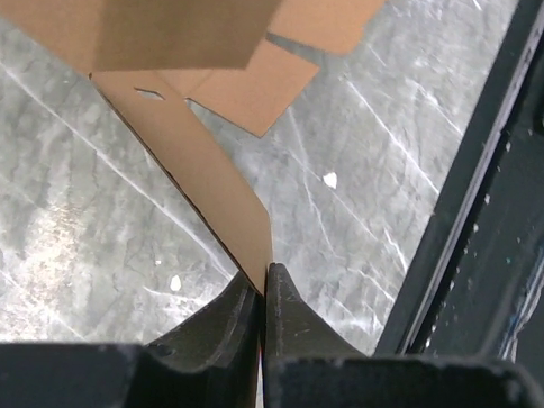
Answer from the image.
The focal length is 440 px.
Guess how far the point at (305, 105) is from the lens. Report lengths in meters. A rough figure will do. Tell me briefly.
The point at (305, 105) lies at roughly 0.25 meters from the camera.

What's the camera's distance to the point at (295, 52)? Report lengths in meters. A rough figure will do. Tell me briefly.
From where the picture was taken, the point at (295, 52) is about 0.25 meters away.

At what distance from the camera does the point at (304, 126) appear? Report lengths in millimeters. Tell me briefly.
The camera sees the point at (304, 126) at a depth of 252 millimeters.

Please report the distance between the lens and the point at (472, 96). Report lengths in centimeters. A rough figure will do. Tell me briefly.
The point at (472, 96) lies at roughly 28 centimeters from the camera.

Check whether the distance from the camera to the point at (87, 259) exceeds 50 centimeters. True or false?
false

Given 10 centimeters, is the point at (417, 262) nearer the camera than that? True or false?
false

